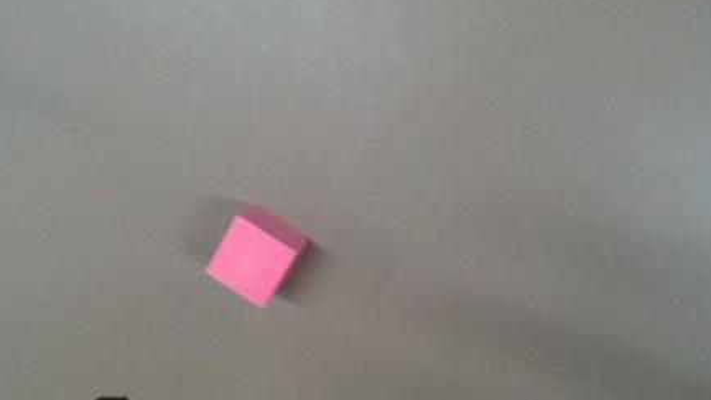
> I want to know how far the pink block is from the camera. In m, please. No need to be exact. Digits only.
0.54
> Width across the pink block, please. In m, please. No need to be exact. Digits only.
0.06
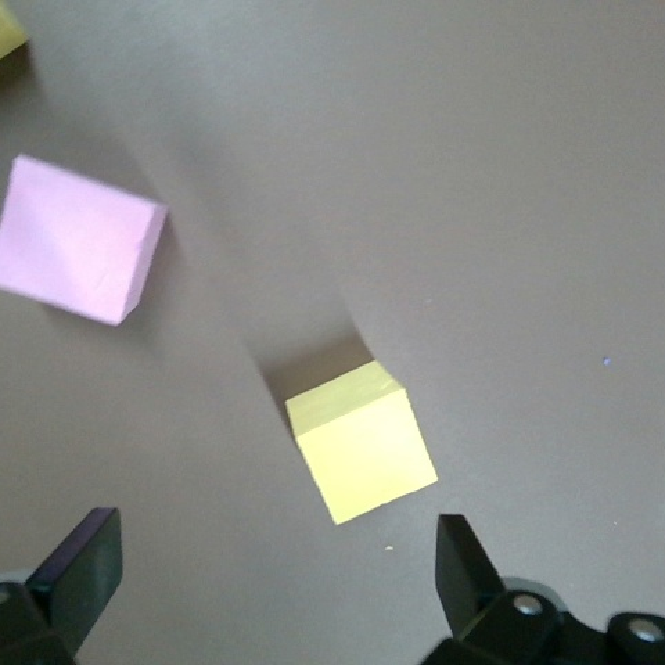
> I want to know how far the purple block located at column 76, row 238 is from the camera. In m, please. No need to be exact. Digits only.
0.25
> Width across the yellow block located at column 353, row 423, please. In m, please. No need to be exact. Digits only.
0.06
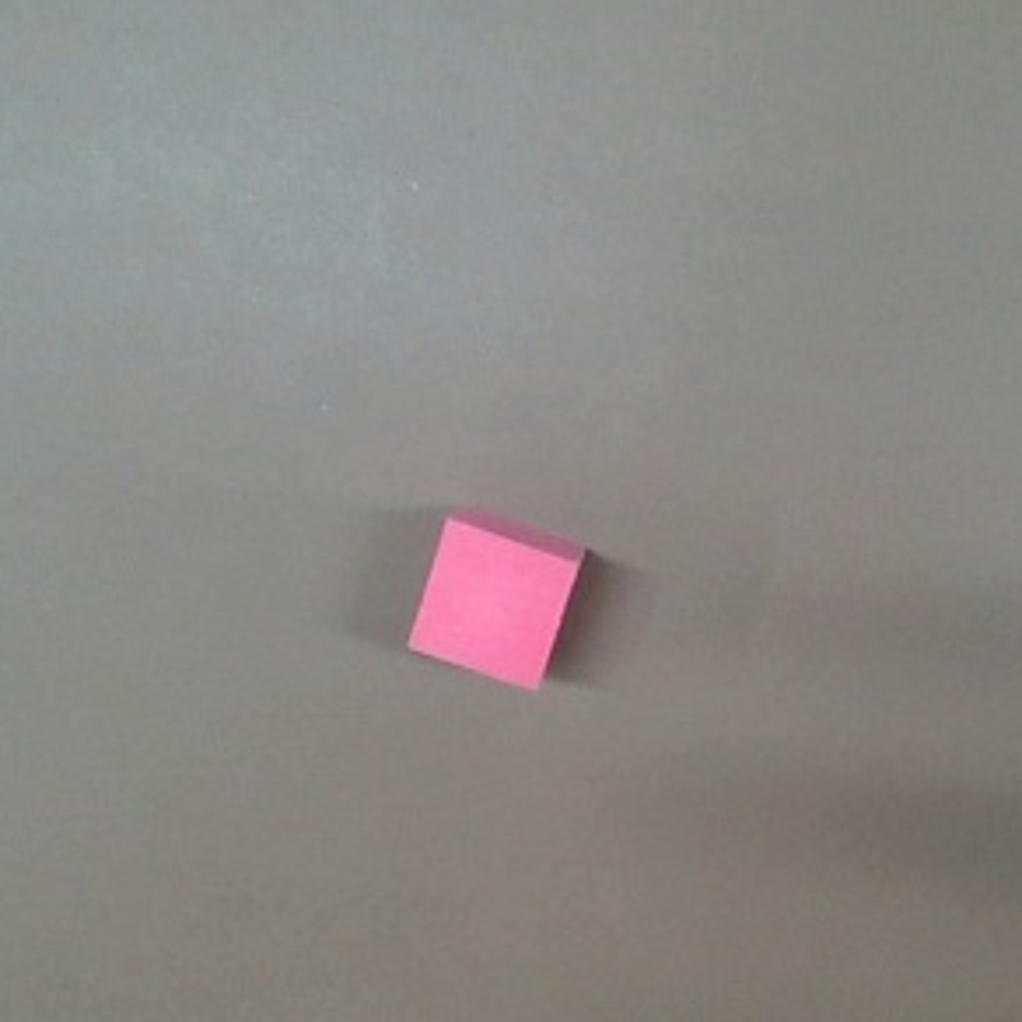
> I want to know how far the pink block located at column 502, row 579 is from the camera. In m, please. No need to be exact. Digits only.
0.58
